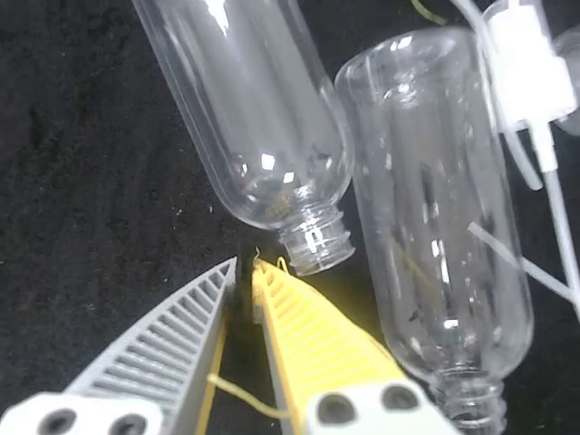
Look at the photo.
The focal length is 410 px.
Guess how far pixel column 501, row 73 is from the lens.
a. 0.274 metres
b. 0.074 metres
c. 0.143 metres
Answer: c
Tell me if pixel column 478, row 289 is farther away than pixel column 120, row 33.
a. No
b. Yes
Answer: a
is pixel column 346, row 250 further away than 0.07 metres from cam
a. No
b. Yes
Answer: b
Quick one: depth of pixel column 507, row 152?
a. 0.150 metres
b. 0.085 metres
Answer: a
